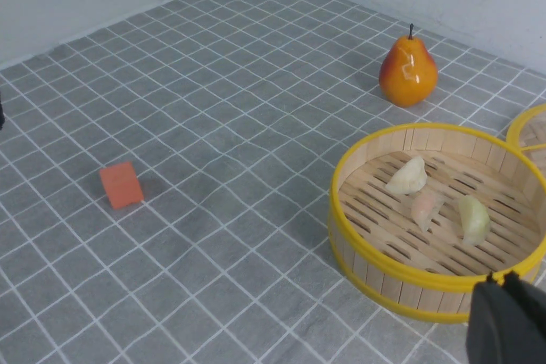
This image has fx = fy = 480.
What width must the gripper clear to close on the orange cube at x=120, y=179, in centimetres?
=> My estimate is 3.6 cm.
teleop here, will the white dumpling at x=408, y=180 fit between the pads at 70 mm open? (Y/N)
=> Y.
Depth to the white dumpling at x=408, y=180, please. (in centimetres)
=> It's 54.0 cm away.
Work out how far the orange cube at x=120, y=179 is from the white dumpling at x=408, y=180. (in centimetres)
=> My estimate is 32.5 cm.
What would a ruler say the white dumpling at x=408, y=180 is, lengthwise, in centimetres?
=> It comes to about 4.8 cm.
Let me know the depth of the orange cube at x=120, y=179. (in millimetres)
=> About 548 mm.
